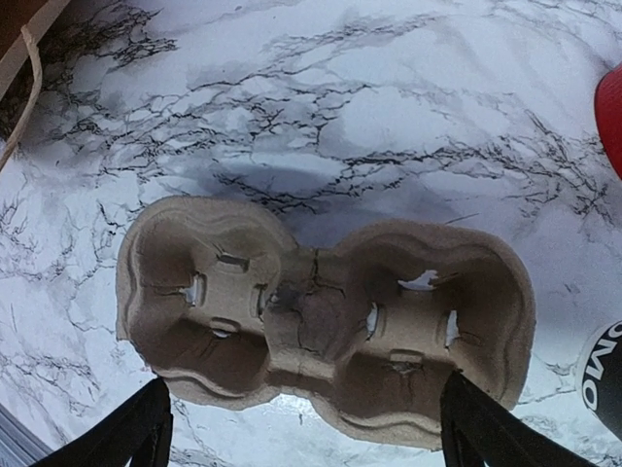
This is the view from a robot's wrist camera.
(1) What depth would a depth sensor at the camera report for the spot at pixel (344, 97)?
Solution: 195 millimeters
(2) What's the depth to the spot at pixel (21, 327)?
Solution: 232 millimeters
(3) Tell me how far into the scene the spot at pixel (128, 254) sits, measured from the camera.
Solution: 163 millimeters
(4) How far away does the spot at pixel (231, 327) sit from the point where this was shot?
Solution: 189 millimeters
(5) Depth reading at the spot at pixel (456, 305)?
Solution: 171 millimeters
(6) please estimate depth for the spot at pixel (352, 130)
Solution: 193 millimeters
